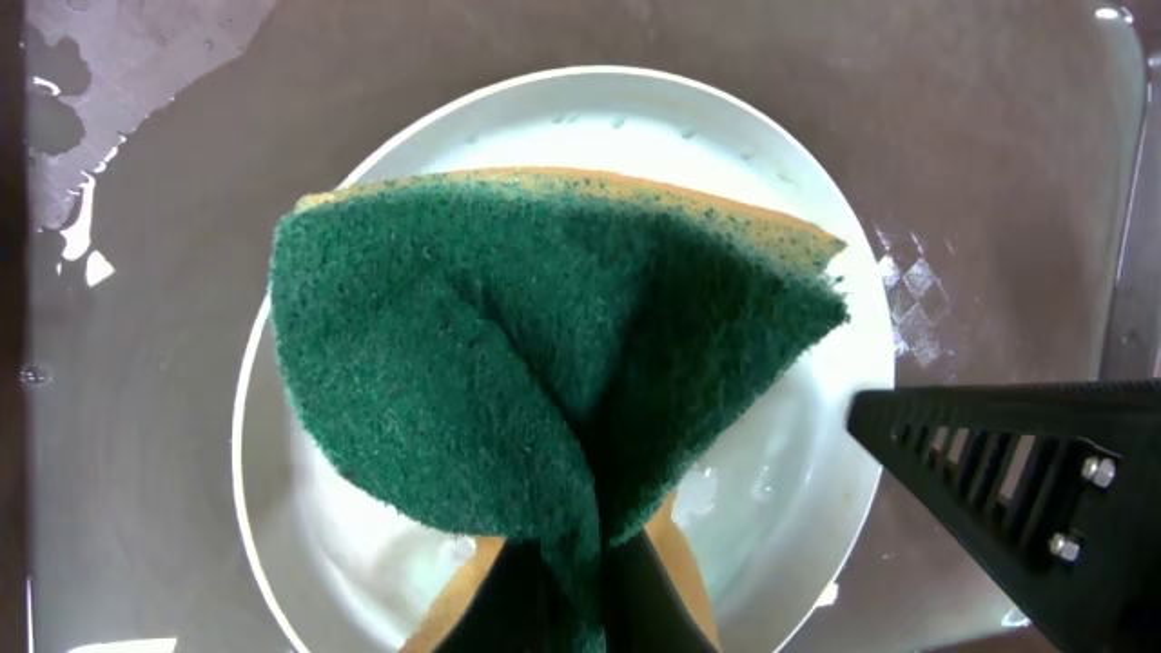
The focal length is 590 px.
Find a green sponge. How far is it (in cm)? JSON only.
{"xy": [541, 318], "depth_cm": 7.5}
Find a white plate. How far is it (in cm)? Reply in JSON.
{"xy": [352, 565], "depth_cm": 15.2}
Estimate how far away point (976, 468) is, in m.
0.161
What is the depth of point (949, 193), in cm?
22.0
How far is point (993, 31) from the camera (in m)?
0.219
